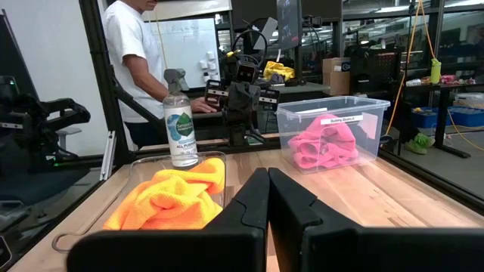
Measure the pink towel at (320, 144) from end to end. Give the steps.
Real span ≈ 14.2 cm
Edge pixels: (294, 153), (352, 134)
Apparent span = √((352 - 294)² + (153 - 134)²) = 61 px
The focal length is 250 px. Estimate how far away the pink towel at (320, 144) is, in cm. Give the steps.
Depth = focal length × real span / apparent span = 250 × 14.2 / 61 = 58.2 cm
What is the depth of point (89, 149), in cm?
319.1
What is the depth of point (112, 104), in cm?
70.9
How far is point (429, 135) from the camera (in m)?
3.155
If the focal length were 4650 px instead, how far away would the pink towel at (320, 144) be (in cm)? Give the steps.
Depth = focal length × real span / apparent span = 4650 × 14.2 / 61 = 1082.5 cm
